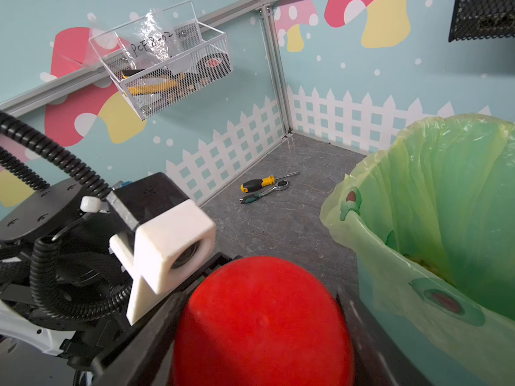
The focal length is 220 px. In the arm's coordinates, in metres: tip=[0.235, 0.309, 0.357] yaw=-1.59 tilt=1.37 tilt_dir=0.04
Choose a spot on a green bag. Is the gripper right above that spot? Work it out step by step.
Green bag: at (455, 204)
Spot straight below the gripper: (257, 310)
Error right in the image ≈ 0.231 m
Error up in the image ≈ 0.175 m
Image right, in the arm's axes = (cos(yaw), sin(yaw)) = (cos(-1.59), sin(-1.59)) = (-0.019, -1.000)
Image up, in the arm's axes = (-sin(yaw), cos(yaw)) = (1.000, -0.019)
Move = error right · image right + error up · image up = 0.231 · (-0.019, -1.000) + 0.175 · (1.000, -0.019) = (0.171, -0.234) m
Target = tip + move = (0.235, 0.309) + (0.171, -0.234) = (0.406, 0.075) m
Distance to move = √(0.171² + (-0.234)²) = 0.290 m
Lined up (within 0.02 m)? 0.290 ≥ 0.02, so no
